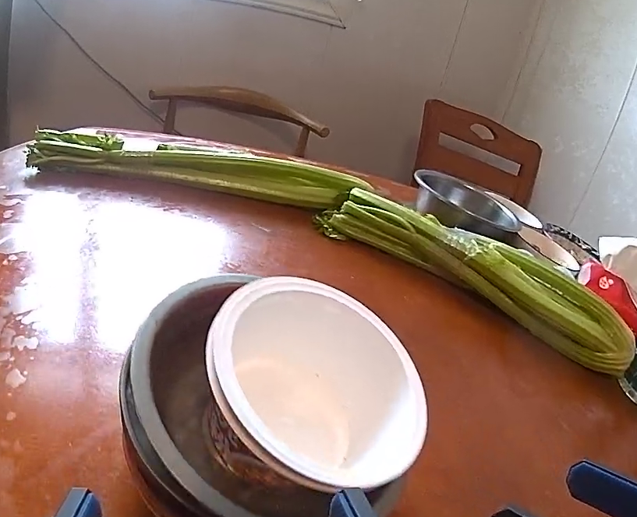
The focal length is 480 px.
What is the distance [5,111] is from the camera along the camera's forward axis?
110.3 cm

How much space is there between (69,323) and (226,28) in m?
1.17

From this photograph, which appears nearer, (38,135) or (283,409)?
(283,409)

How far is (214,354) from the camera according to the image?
0.607 ft

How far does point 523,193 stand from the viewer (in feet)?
4.58

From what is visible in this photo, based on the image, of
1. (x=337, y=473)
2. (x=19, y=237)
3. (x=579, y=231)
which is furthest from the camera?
(x=579, y=231)

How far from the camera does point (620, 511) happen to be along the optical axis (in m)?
0.15

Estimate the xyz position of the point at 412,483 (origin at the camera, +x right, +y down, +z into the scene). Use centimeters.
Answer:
(6.4, 13.8, 27.5)

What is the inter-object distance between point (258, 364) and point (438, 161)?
46.45 inches

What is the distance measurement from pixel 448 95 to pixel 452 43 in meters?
0.18

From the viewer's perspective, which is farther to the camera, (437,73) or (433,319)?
(437,73)

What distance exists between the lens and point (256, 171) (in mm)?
564

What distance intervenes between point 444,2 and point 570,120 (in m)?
0.50

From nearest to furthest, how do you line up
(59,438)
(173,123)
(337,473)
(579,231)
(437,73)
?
(337,473) → (59,438) → (579,231) → (173,123) → (437,73)

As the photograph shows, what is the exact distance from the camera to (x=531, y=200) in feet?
4.65

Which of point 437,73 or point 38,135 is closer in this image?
point 38,135

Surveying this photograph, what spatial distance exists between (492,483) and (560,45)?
1.48 meters

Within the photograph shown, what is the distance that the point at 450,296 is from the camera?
1.697 ft

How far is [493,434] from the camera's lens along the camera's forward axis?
345mm

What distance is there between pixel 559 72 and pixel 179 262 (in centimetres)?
140.8

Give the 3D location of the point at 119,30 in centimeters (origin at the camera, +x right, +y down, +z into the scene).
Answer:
(-49.8, -66.6, 114.8)

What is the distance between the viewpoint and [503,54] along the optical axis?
4.761 feet

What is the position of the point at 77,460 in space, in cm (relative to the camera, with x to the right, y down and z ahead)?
(-12.5, 10.3, 21.1)
